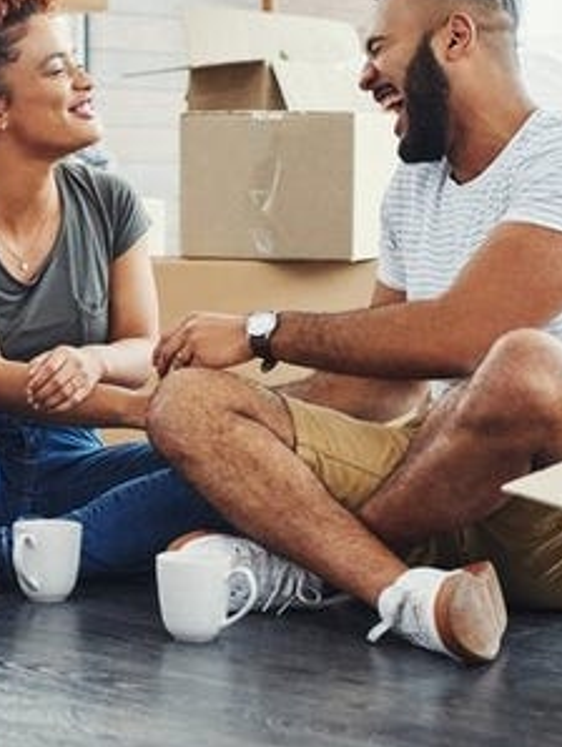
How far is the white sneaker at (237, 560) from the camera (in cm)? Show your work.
Opposite edges: (187, 539), (315, 605)
True span across the line of sight: about 17.1 cm
Span in the image = sqrt((315 - 187)^2 + (605 - 539)^2) = 144 px
Focal length: about 2110 px
Depth = focal length * true span / span in the image = 2110 * 17.1 / 144 = 250.6 cm
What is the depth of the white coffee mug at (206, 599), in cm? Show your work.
Opposite edges: (157, 586), (257, 586)
True span across the line of sight: about 11.2 cm
Span in the image = 257 - 157 = 100 px
Depth = focal length * true span / span in the image = 2110 * 11.2 / 100 = 236.3 cm
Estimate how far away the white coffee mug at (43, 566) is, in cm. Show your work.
Opposite edges: (47, 519), (47, 603)
True span across the line of sight: about 10.2 cm
Span in the image = 603 - 519 = 84 px
Depth = focal length * true span / span in the image = 2110 * 10.2 / 84 = 256.2 cm
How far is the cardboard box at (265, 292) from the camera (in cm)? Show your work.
Opposite edges: (157, 292), (371, 296)
True span across the line of sight: about 34.8 cm
Span in the image = sqrt((371 - 157)^2 + (296 - 292)^2) = 214 px
Depth = focal length * true span / span in the image = 2110 * 34.8 / 214 = 343.1 cm
